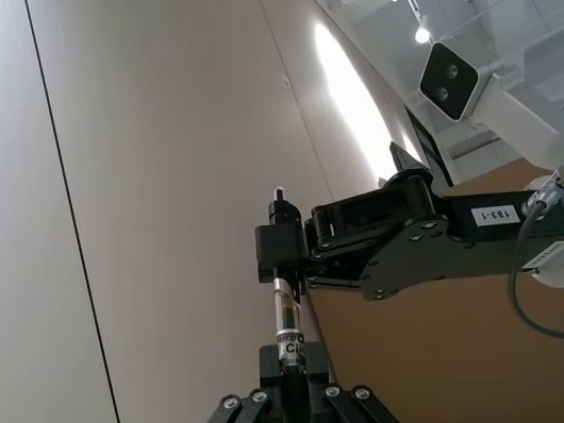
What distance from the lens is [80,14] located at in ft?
1.807

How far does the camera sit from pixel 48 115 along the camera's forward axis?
1.454 ft

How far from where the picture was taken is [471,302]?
2.209 feet

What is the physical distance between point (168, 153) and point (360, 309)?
17.01 inches

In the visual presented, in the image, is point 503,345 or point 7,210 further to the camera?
point 503,345

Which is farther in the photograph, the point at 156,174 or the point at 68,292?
the point at 156,174

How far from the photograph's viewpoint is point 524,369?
62.8 centimetres

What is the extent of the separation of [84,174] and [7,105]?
0.097 meters

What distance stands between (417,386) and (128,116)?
24.33 inches

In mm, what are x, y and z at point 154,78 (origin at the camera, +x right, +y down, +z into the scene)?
(-196, -205, 643)

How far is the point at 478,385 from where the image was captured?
0.653m

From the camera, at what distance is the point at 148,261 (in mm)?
488

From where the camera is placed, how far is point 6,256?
35.0cm

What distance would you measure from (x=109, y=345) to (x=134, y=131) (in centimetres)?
28.7

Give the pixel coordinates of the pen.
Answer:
(291, 331)

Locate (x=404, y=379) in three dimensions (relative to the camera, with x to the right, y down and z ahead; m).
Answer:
(0.208, 0.287, 0.705)

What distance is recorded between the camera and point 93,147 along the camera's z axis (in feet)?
1.578

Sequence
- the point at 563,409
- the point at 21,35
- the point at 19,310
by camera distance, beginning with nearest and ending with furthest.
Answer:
the point at 19,310 < the point at 21,35 < the point at 563,409
